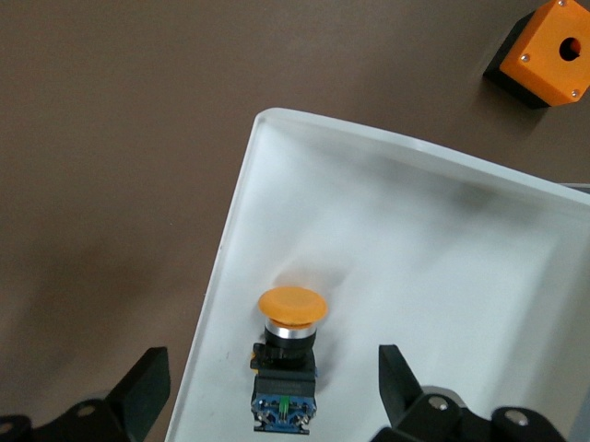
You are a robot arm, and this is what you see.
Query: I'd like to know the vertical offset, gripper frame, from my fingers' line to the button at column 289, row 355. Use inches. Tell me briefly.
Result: I'd say 0.9 inches down.
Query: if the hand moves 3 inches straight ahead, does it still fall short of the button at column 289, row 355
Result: No.
